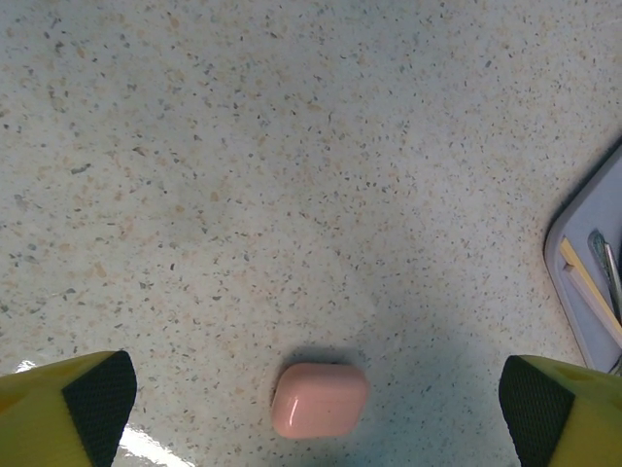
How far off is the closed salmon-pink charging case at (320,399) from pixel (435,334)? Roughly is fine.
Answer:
4 inches
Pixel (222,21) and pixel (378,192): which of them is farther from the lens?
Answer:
pixel (378,192)
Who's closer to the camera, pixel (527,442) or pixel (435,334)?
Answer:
pixel (527,442)
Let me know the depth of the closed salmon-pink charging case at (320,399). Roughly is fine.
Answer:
8 inches
